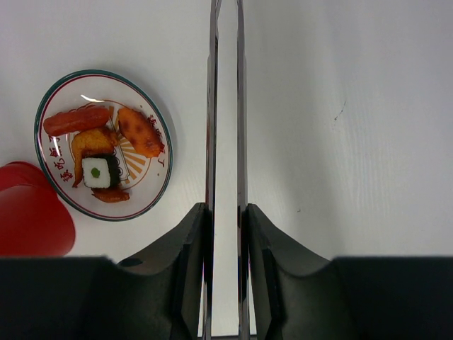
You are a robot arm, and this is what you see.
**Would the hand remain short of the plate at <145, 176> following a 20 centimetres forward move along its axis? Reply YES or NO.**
NO

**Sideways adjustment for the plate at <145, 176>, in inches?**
Measured left/right from the fingertips, the plate at <145, 176> sits 4.4 inches to the left.

